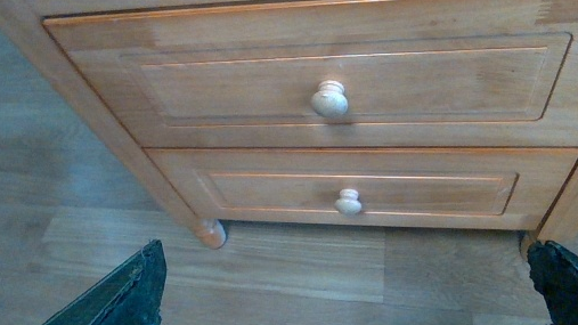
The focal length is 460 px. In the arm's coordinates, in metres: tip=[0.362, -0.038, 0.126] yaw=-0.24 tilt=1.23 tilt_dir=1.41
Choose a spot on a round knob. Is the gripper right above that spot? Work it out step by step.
Round knob: at (330, 102)
Spot straight below the gripper: below the image
Error right in the image: about -0.016 m
Error up in the image: about 0.172 m
Image right, in the arm's axes = (cos(yaw), sin(yaw)) = (cos(-0.24), sin(-0.24)) = (0.971, -0.238)
Image up, in the arm's axes = (-sin(yaw), cos(yaw)) = (0.238, 0.971)
Move = error right * image right + error up * image up = -0.016 * (0.971, -0.238) + 0.172 * (0.238, 0.971) = (0.025, 0.171) m
New position = tip + move = (0.362, -0.038) + (0.025, 0.171) = (0.387, 0.133) m
Distance to move = sqrt(0.025^2 + 0.171^2) = 0.173 m
Lined up (within 0.02 m)? 0.173 >= 0.02, so no
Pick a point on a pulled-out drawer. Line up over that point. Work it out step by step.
Pulled-out drawer: at (398, 187)
Spot straight below the gripper: below the image
Error right in the image: about 0.027 m
Error up in the image: about 0.200 m
Image right, in the arm's axes = (cos(yaw), sin(yaw)) = (cos(-0.24), sin(-0.24)) = (0.971, -0.238)
Image up, in the arm's axes = (-sin(yaw), cos(yaw)) = (0.238, 0.971)
Move = error right * image right + error up * image up = 0.027 * (0.971, -0.238) + 0.200 * (0.238, 0.971) = (0.074, 0.188) m
New position = tip + move = (0.362, -0.038) + (0.074, 0.188) = (0.436, 0.150) m
Distance to move = sqrt(0.074^2 + 0.188^2) = 0.202 m
Already lined up (within 0.02 m)? 0.202 >= 0.02, so no
